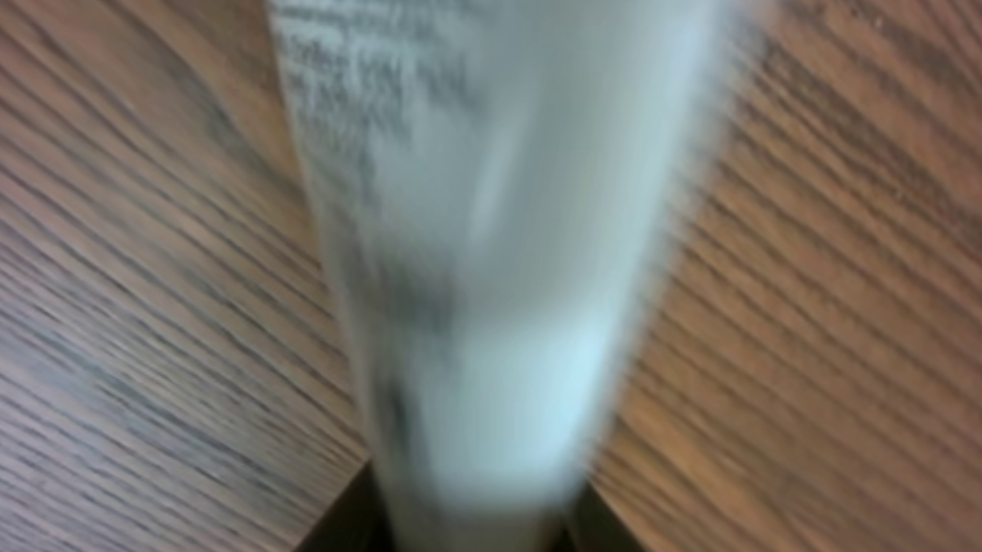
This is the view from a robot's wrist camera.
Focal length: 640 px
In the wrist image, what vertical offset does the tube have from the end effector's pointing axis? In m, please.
Up: 0.058 metres
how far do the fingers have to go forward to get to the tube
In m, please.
0.077 metres
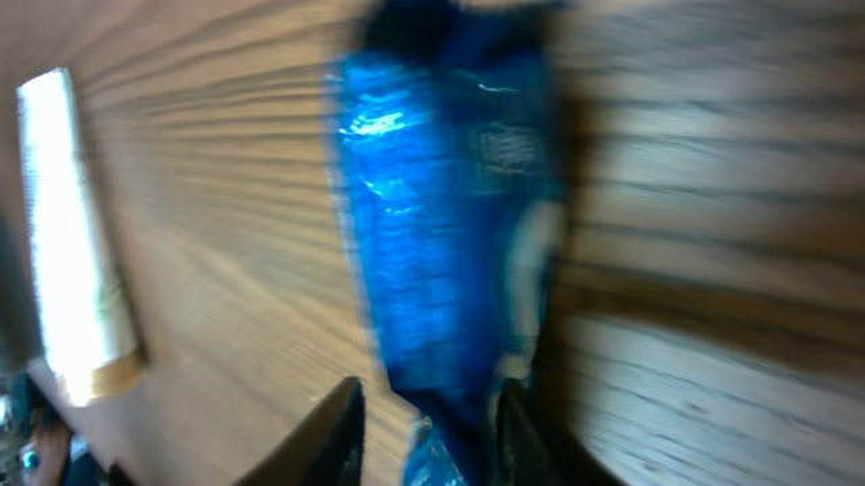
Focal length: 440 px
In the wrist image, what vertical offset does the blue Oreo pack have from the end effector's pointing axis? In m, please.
Up: 0.045 metres
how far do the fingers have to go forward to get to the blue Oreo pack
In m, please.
0.005 metres
